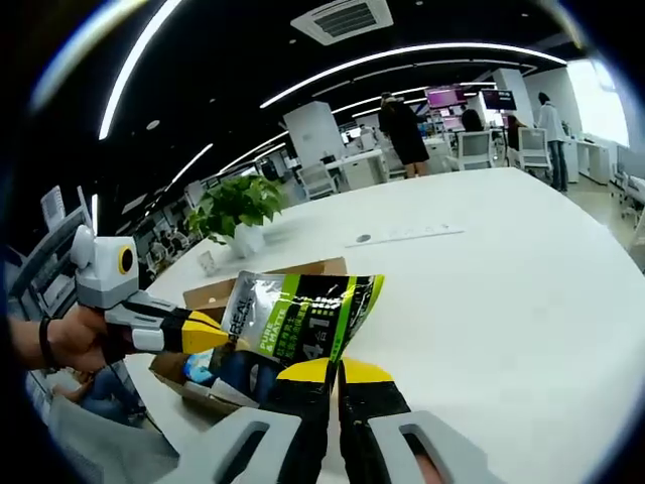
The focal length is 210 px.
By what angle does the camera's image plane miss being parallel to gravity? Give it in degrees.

22

